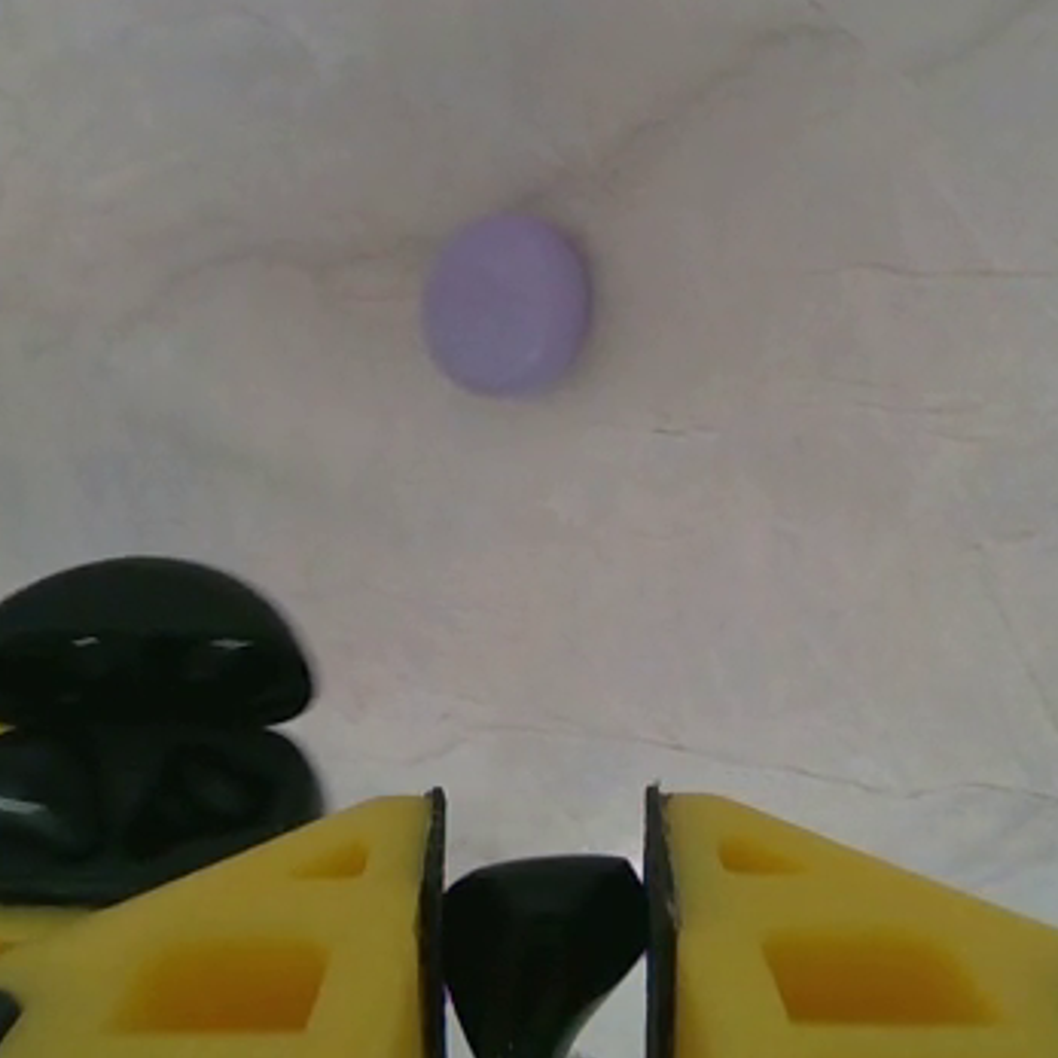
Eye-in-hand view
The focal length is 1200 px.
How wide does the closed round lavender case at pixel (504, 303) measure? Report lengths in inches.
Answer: 2 inches.
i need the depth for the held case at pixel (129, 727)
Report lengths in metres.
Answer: 0.16 metres.
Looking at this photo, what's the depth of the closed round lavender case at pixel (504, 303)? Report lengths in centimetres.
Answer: 32 centimetres.
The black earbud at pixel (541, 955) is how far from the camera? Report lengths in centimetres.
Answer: 9 centimetres.
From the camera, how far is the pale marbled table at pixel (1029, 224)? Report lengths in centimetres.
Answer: 26 centimetres.
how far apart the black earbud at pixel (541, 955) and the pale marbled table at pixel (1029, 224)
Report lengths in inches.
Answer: 9 inches.
